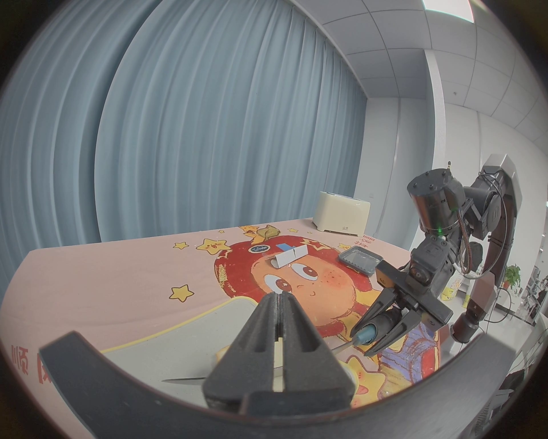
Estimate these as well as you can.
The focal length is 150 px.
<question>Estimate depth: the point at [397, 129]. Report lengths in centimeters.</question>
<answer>Around 183.8 cm.</answer>
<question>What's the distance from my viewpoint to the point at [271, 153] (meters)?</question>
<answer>Around 1.092 m.</answer>
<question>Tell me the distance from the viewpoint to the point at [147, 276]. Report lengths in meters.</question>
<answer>Around 0.202 m.</answer>
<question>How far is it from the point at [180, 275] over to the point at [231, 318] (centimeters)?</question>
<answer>Around 12.8 cm.</answer>
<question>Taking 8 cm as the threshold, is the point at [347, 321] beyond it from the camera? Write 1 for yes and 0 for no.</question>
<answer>1</answer>
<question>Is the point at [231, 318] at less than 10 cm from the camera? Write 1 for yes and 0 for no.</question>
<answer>0</answer>
